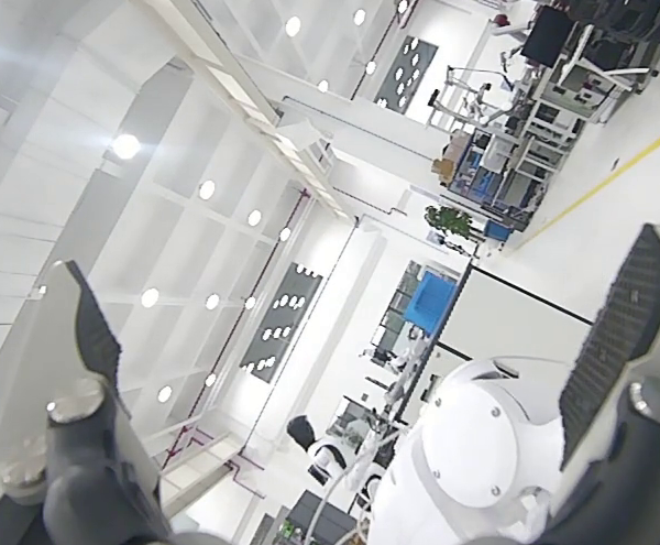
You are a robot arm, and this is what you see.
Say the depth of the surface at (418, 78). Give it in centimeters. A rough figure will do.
The depth is 668 cm.
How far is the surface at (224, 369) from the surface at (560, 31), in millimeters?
~5556 mm
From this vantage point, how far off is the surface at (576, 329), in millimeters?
The surface at (576, 329) sits about 1971 mm away.
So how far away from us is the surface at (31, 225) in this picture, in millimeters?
Close to 3733 mm.
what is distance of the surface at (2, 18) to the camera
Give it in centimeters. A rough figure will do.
Roughly 315 cm.
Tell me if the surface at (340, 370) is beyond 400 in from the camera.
nope
